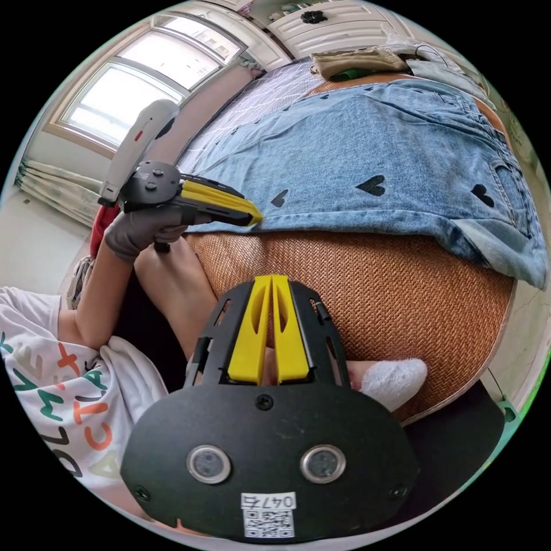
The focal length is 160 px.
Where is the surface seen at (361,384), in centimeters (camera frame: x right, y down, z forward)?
(6.5, 8.1, 10.2)

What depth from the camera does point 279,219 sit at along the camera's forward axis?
0.830 ft

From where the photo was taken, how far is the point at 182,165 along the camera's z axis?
41.58 inches

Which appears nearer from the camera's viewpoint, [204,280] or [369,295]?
[369,295]

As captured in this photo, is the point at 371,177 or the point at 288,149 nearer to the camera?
the point at 371,177

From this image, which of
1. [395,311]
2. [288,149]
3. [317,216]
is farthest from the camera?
[288,149]

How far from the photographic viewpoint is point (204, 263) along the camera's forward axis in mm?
356

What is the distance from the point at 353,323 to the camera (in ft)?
0.509

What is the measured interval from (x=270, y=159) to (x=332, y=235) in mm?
272

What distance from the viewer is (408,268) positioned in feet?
0.459

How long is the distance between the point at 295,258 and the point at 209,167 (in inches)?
24.25

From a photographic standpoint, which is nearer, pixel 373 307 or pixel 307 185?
pixel 373 307

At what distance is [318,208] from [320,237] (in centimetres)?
4.5

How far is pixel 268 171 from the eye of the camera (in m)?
0.312

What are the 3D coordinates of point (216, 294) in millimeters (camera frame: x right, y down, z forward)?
(-121, 25, 302)

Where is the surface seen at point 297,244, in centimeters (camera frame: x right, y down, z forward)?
(2.7, -5.2, 22.9)

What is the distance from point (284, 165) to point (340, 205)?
7.19 inches

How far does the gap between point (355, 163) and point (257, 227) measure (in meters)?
0.192

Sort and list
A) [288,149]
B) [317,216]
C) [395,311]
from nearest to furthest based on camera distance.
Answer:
[395,311]
[317,216]
[288,149]

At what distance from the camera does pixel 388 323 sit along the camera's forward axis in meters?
0.136

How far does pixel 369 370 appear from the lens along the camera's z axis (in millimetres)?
108

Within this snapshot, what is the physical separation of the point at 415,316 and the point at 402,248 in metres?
0.074

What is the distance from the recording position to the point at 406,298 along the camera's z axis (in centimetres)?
13.5
